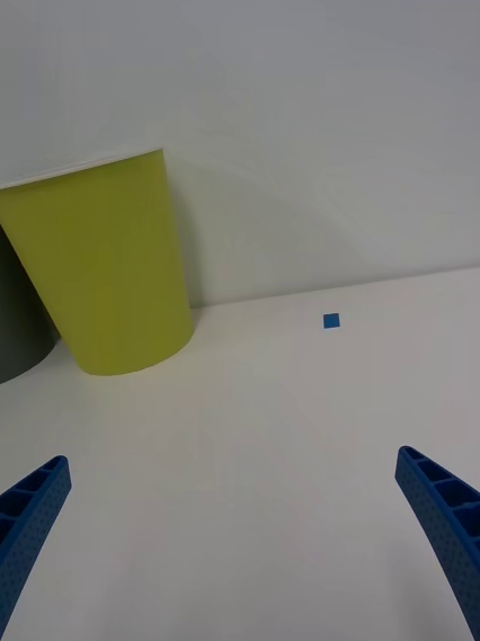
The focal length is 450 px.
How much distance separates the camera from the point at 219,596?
0.249 meters

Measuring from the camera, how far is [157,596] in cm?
25.6

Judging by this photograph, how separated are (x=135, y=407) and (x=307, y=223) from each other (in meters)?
0.336

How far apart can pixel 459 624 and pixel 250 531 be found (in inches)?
4.97

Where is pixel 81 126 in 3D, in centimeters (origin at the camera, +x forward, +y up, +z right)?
(57.8, 25.2, -20.6)

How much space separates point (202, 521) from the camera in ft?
0.991

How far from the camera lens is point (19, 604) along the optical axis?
266 millimetres

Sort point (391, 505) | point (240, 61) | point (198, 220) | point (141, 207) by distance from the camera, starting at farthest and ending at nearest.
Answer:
point (198, 220) > point (240, 61) > point (141, 207) > point (391, 505)

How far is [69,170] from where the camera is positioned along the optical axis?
1.339 ft

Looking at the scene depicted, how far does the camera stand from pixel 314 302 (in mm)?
606

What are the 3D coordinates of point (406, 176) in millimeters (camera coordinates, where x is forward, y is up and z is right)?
(572, 183, 211)

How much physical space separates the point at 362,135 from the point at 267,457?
0.416 m

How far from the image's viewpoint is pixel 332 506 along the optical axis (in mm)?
294

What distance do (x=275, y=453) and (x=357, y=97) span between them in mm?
431

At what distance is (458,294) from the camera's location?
0.545 metres

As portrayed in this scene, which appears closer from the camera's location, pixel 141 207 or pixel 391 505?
pixel 391 505

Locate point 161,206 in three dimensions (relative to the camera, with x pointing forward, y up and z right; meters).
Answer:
(0.488, 0.124, -0.086)

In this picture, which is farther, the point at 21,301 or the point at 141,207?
the point at 21,301

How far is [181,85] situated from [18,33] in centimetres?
20.7

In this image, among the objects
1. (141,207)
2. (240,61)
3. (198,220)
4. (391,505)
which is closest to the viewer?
(391,505)

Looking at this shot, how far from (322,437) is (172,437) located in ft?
0.437

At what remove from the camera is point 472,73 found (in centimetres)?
51.8

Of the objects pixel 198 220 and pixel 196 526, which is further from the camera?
pixel 198 220
